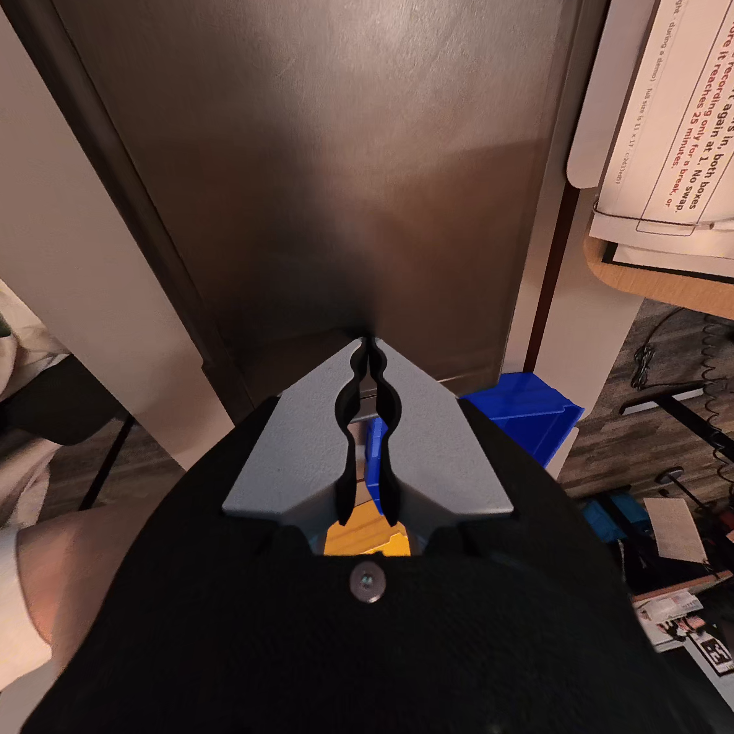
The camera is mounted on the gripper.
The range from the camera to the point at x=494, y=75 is 101 mm.
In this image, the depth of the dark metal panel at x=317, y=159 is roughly 105 mm.
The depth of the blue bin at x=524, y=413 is 417 mm.
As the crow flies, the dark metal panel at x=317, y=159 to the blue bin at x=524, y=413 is 409 mm.
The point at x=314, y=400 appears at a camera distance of 93 mm.
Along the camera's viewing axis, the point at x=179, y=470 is 1602 mm out.
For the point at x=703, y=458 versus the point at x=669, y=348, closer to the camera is the point at x=669, y=348.
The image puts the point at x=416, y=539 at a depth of 87 mm.
